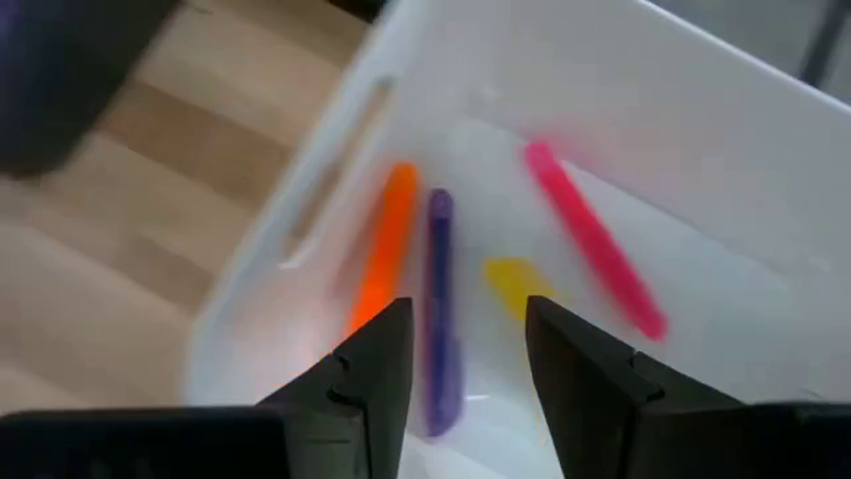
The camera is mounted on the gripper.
- If a pointer moved straight across the picture from left to right, would it pass the pink marker at (595, 242) before the purple marker at (442, 306)?
- no
- Suppose the image is rotated so its right edge becomes the top edge. Would the purple marker at (442, 306) be above or below the pink marker at (595, 242)?
- below
